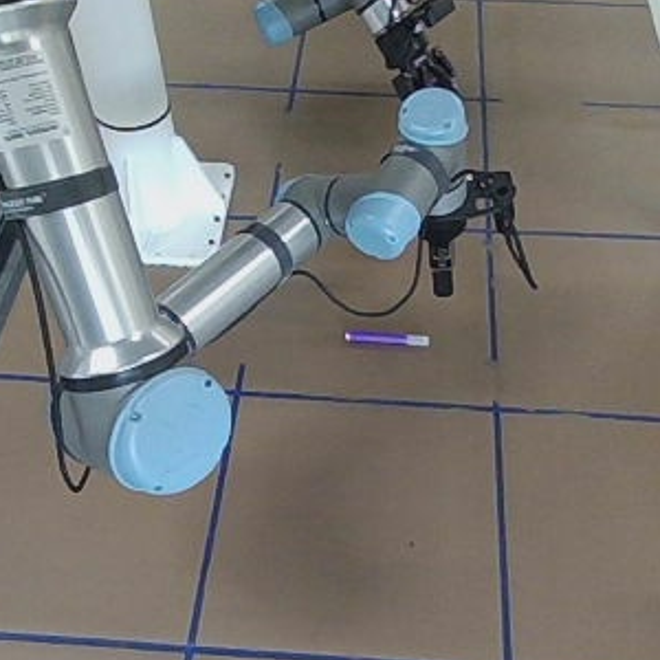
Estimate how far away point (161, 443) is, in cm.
68.8
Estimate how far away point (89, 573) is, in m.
1.085
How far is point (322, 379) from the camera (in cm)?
127.0
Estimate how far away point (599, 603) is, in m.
1.057
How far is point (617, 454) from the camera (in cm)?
119.6
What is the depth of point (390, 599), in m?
1.061
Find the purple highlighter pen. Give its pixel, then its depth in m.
(353, 335), 1.315 m
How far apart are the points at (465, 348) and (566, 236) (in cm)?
33.3
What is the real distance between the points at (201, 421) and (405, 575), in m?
0.471
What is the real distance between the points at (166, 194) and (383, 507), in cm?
67.7
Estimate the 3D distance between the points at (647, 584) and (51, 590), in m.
0.787
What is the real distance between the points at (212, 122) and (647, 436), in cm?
105.2
